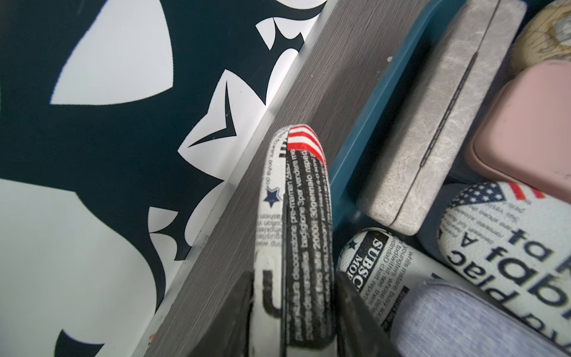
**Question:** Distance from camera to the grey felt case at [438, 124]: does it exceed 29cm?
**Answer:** no

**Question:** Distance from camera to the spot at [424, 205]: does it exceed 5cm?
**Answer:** yes

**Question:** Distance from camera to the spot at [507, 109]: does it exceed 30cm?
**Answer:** no

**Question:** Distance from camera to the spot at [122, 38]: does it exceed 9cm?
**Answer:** yes

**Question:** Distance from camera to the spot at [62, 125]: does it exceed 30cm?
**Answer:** no

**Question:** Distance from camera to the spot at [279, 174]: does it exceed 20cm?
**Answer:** no

